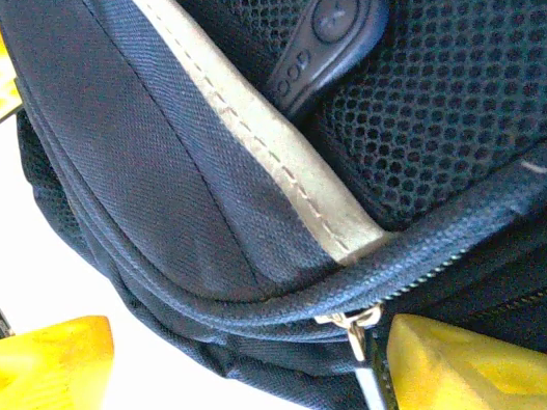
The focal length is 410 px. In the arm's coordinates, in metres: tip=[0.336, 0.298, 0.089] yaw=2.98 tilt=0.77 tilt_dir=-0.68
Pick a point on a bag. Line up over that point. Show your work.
Bag: at (419, 195)
Spot straight below the gripper: (252, 335)
Offset right in the image ~ 0.035 m
Offset up in the image ~ 0.035 m
Image right, in the arm's axes = (cos(yaw), sin(yaw)) = (cos(2.98), sin(2.98)) = (-0.987, 0.161)
Image up, in the arm's axes = (-sin(yaw), cos(yaw)) = (-0.161, -0.987)
Move = offset right * image right + offset up * image up = 0.035 * (-0.987, 0.161) + 0.035 * (-0.161, -0.987) = (-0.040, -0.029) m
Target = tip + move = (0.336, 0.298) + (-0.040, -0.029) = (0.296, 0.269) m
Distance to move = sqrt((-0.040)**2 + (-0.029)**2) = 0.049 m
Lined up before the move (within 0.02 m)? 0.049 >= 0.02, so no
